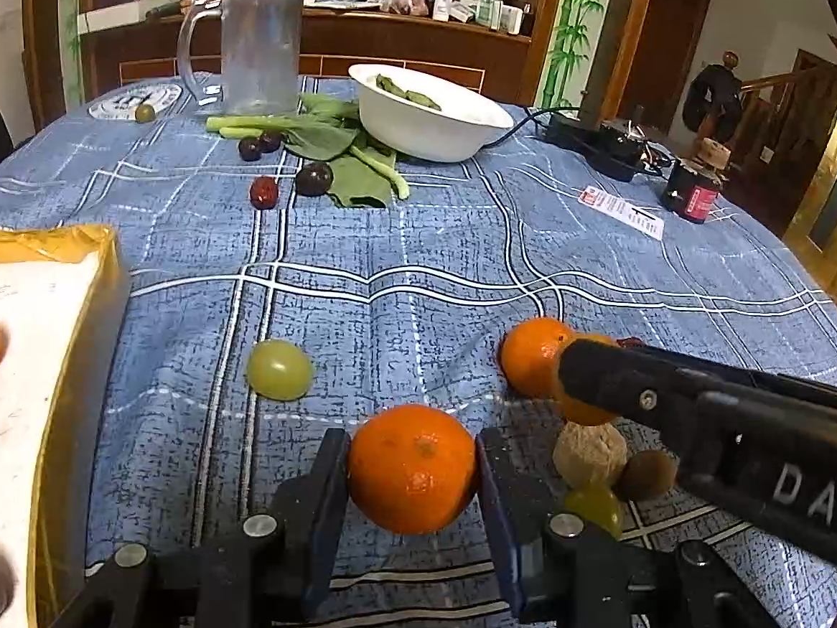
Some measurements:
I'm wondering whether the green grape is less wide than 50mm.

yes

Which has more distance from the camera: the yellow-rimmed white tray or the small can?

the small can

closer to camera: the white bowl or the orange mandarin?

the orange mandarin

